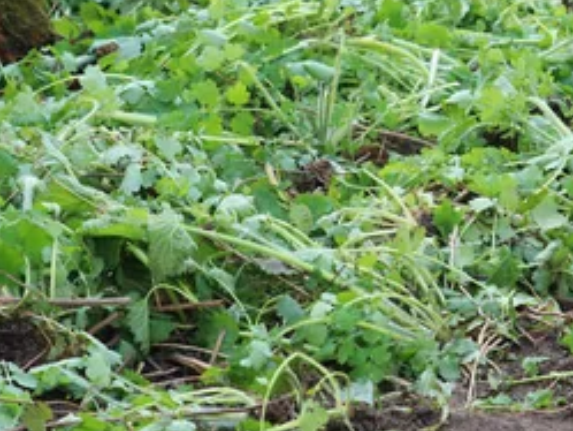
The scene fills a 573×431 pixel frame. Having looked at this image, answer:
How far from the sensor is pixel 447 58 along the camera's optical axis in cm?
484

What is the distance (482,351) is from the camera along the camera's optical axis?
3.28 m

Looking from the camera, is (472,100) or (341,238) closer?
(341,238)

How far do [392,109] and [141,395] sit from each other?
72.8 inches

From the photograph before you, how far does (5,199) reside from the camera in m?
3.67

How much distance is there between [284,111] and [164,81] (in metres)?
0.32

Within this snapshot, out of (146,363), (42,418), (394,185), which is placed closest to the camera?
(42,418)

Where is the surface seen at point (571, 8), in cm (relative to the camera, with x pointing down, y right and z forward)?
(-69, 95, 575)

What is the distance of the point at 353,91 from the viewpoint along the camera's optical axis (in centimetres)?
473

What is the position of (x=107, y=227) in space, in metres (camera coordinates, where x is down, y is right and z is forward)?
(0.02, -0.34, 3.30)

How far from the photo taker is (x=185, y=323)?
3.34 metres

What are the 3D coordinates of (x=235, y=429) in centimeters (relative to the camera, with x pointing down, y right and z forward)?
(36, -8, 291)

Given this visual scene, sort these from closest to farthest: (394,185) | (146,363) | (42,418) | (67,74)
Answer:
(42,418)
(146,363)
(394,185)
(67,74)

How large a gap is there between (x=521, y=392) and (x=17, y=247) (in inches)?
37.7

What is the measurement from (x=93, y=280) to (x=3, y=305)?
24cm

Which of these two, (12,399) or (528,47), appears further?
(528,47)

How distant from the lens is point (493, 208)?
3.86 metres

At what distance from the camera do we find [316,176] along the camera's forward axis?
4196 mm

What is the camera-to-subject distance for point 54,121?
4.22 meters

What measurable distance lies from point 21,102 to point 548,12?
2152mm

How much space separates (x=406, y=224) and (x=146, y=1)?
8.27 feet

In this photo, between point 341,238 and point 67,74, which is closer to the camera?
point 341,238

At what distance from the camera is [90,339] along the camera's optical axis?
3118mm
